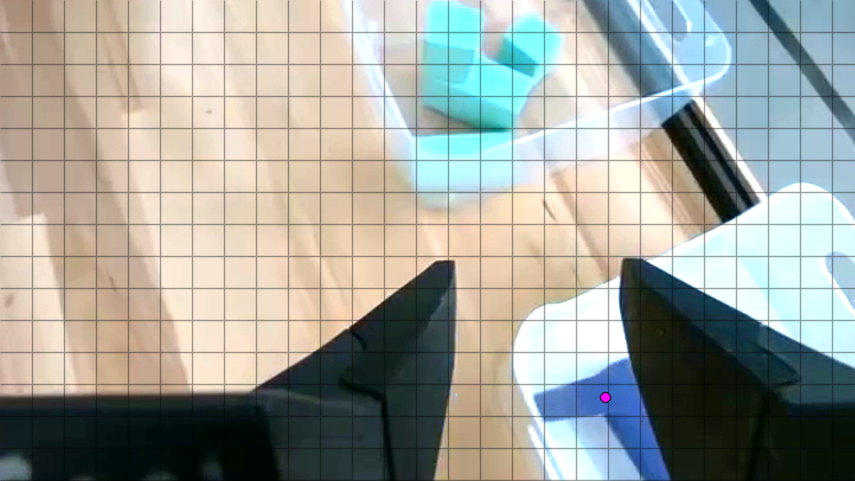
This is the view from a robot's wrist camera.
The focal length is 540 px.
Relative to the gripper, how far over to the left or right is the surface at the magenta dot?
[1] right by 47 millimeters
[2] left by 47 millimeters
[1]

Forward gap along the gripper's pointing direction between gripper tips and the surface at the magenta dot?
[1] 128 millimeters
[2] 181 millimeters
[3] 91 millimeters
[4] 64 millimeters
[1]

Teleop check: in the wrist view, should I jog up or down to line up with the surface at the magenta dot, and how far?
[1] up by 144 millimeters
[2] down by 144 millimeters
[2]

